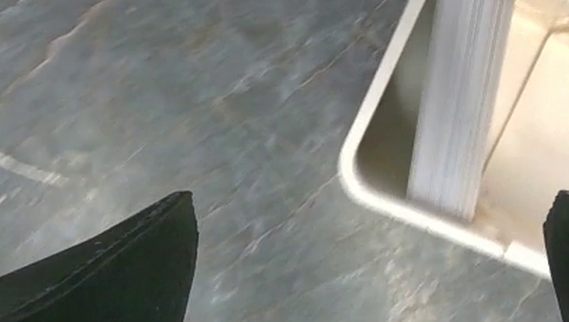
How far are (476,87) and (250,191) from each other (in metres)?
0.114

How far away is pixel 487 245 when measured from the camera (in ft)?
0.701

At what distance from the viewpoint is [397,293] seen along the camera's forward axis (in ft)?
0.928

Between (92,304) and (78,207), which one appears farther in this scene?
(78,207)

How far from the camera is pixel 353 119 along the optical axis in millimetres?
267

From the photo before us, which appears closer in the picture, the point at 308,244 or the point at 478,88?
the point at 478,88

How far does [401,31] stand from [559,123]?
3.64 inches

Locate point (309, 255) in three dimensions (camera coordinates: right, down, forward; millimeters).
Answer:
(13, 43, 281)

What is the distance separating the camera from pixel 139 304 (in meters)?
0.118

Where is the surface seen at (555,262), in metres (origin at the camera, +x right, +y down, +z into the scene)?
(0.064, 0.024, 0.135)

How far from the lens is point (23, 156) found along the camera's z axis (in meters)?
0.275

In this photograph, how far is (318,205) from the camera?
0.276 metres

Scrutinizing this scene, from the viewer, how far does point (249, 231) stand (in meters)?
0.279

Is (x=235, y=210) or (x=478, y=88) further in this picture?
(x=235, y=210)

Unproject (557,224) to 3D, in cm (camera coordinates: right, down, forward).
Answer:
(6.3, 1.5, 13.3)

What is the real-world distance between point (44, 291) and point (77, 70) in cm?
19.1

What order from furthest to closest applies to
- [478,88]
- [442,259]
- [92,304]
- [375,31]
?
[442,259] > [375,31] > [478,88] > [92,304]

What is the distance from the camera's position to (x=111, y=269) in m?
0.107

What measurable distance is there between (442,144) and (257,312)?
0.127m

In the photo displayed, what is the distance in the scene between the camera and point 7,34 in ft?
0.870

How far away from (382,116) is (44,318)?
0.193 m

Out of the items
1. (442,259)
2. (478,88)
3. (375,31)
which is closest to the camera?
(478,88)

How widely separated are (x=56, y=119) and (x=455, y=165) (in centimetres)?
16.8
